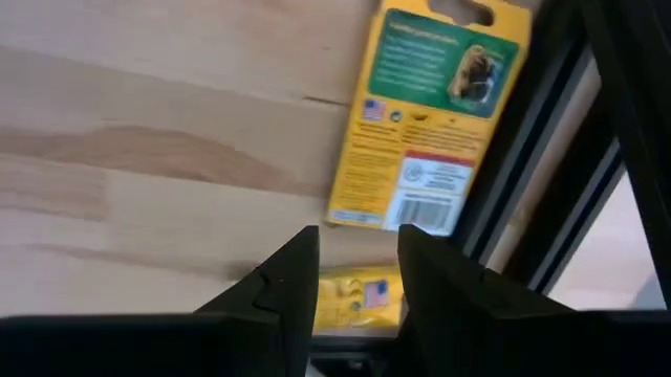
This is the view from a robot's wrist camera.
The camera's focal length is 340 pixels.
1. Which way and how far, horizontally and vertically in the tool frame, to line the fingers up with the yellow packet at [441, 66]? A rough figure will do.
The gripper should go 4 centimeters right and 5 centimeters up.
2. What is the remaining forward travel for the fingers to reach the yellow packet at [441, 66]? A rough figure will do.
It's 7 centimeters.
